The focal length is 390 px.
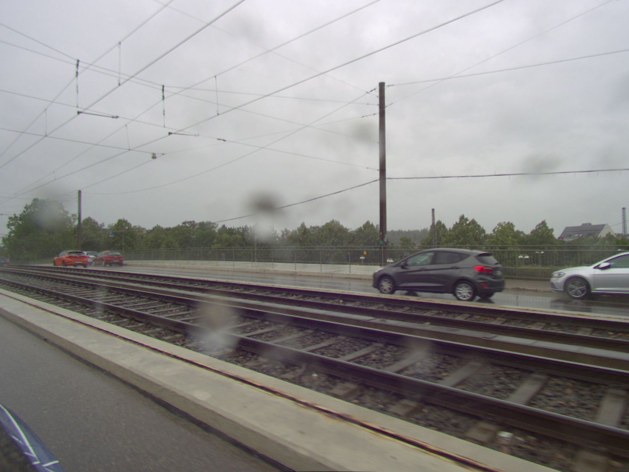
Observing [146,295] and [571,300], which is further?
[571,300]

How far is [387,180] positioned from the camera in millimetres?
24296

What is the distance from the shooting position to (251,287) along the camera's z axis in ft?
41.0

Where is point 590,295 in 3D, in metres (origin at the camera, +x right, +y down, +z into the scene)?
(8.20, 1.71, 11.34)

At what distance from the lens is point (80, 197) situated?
64609 mm

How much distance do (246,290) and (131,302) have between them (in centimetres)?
332

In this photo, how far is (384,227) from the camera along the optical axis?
2450 cm

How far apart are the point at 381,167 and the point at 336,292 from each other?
14714mm

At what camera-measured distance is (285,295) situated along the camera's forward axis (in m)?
11.2

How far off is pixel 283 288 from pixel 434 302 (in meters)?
5.35

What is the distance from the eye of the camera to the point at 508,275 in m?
9.67

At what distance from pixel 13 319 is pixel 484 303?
10.5 metres

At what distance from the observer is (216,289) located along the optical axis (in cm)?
1347

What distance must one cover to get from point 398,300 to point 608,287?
6.63 m

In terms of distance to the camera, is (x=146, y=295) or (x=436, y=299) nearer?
(x=436, y=299)

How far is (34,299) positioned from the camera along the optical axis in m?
11.4

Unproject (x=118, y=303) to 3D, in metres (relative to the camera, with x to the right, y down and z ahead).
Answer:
(-5.05, 1.68, 10.32)

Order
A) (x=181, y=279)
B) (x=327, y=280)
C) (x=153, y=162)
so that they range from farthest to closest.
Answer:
(x=153, y=162) → (x=327, y=280) → (x=181, y=279)

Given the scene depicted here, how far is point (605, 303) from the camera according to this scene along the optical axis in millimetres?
11759

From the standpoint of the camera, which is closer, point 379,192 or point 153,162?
point 379,192

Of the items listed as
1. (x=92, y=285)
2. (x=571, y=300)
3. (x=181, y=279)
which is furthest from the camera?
(x=181, y=279)

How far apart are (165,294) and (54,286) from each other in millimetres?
7453

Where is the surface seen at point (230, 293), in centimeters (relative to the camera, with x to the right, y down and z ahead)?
(-261, 172, 1230)
